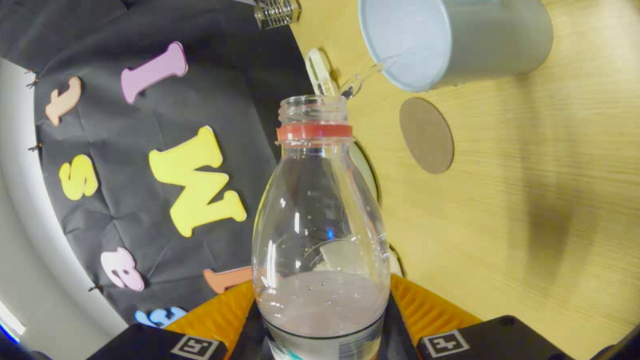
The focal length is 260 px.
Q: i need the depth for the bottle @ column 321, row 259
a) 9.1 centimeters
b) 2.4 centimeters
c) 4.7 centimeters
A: a)
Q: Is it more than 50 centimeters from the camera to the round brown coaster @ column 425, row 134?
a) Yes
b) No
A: b)
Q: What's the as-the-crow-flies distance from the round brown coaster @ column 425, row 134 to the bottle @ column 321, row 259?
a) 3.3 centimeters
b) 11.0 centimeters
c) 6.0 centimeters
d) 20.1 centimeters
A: d)
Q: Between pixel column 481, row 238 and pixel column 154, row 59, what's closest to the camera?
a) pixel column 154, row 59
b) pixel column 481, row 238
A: b)
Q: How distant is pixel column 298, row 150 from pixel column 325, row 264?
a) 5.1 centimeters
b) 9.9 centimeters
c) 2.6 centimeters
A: a)
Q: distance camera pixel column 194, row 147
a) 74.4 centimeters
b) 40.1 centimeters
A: a)
